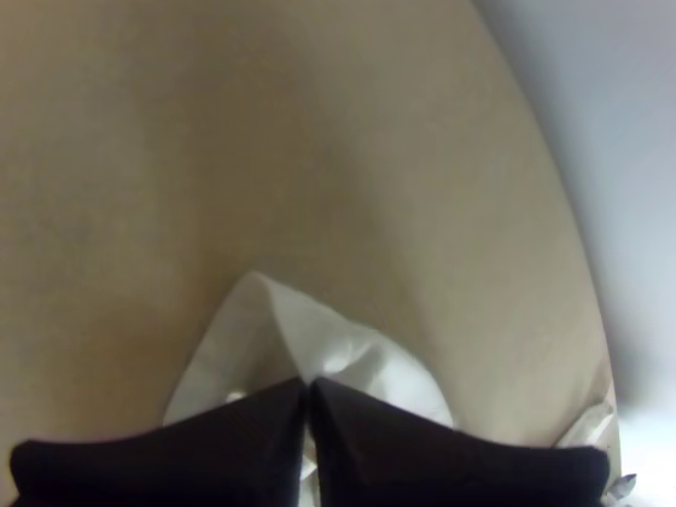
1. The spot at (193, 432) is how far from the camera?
0.059 meters.
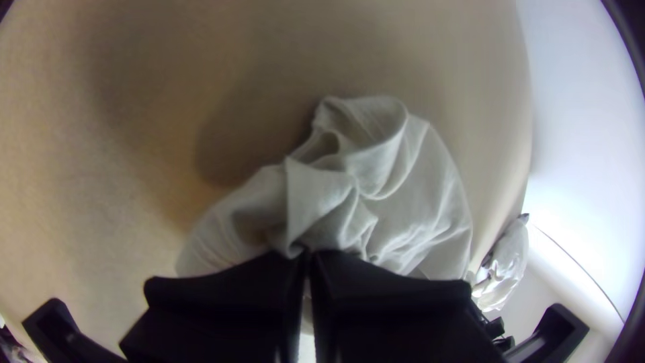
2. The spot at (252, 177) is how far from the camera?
0.098 meters.
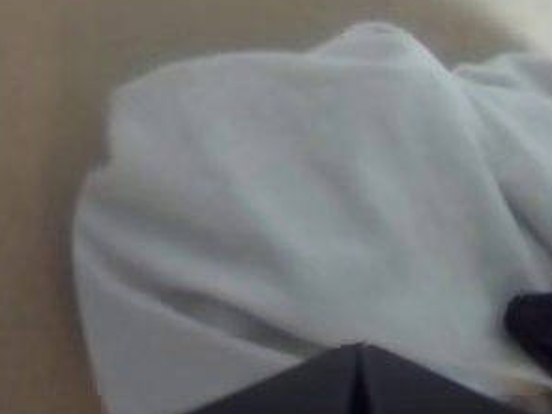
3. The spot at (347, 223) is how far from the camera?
0.136 meters.
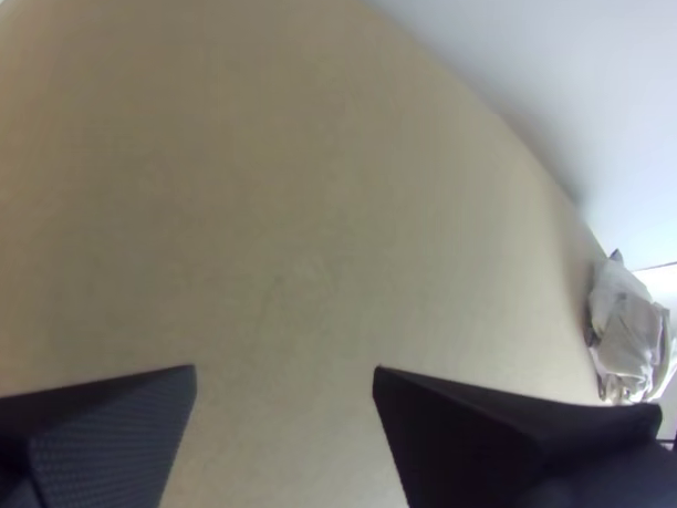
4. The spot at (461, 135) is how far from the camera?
0.423 meters.
